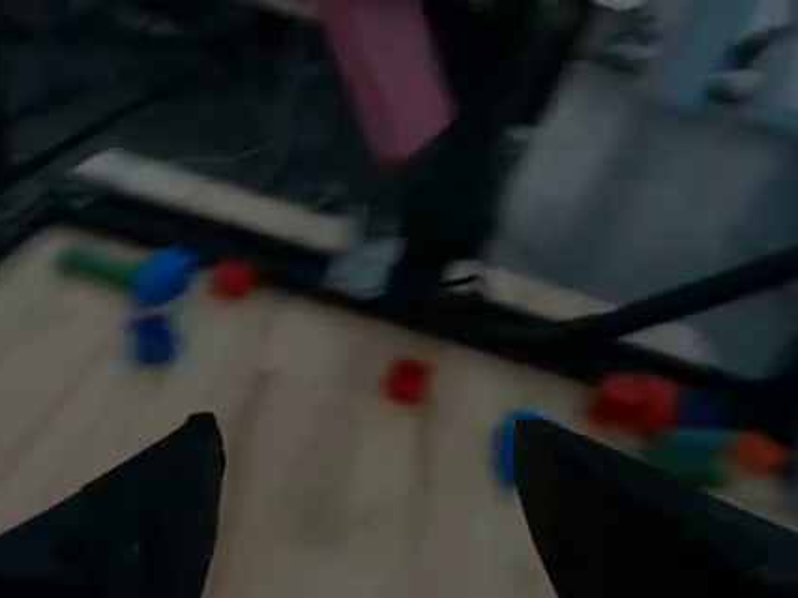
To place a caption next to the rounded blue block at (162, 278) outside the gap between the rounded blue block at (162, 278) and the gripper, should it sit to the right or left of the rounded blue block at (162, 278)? Left
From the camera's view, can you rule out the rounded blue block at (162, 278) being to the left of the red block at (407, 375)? No
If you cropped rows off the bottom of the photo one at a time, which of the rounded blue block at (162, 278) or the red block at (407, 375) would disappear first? The red block
